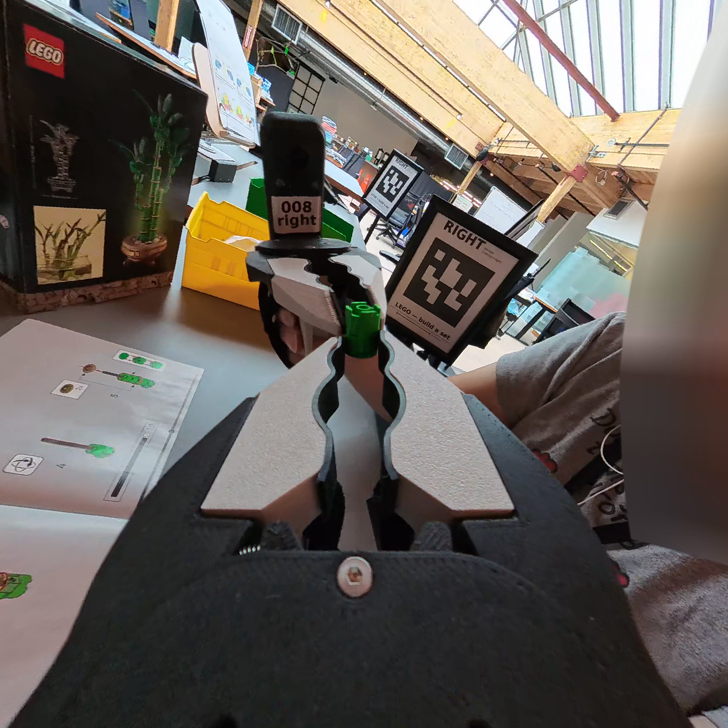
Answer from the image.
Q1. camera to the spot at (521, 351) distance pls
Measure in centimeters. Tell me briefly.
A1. The spot at (521, 351) appears at a camera distance of 41.3 cm.

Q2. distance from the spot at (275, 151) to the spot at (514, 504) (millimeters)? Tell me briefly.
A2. Going straight from the spot at (275, 151) to the spot at (514, 504) covers 250 mm.

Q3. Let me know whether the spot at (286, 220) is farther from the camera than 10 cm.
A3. yep

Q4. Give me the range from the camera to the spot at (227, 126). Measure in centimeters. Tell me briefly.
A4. The estimated depth of the spot at (227, 126) from the camera is 109.5 cm.

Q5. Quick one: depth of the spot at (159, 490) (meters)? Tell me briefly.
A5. The distance between the lens and the spot at (159, 490) is 0.068 m.

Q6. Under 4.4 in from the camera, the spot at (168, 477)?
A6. yep

